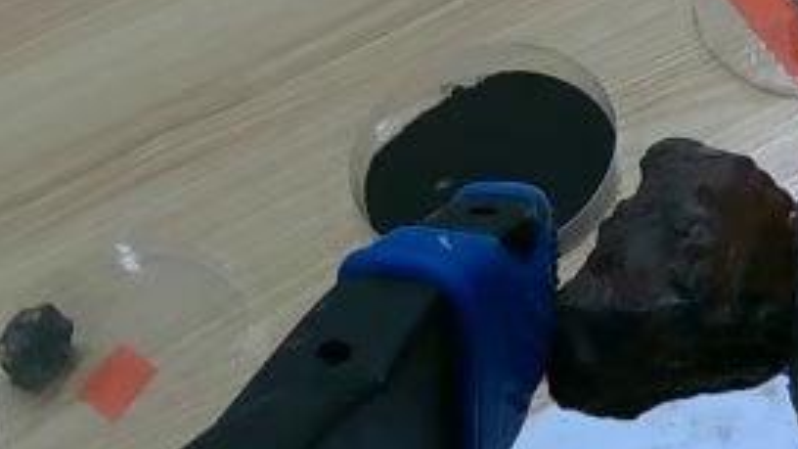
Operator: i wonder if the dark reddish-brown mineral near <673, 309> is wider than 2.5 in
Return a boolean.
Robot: False
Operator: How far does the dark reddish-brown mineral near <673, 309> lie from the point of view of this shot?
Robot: About 143 mm.
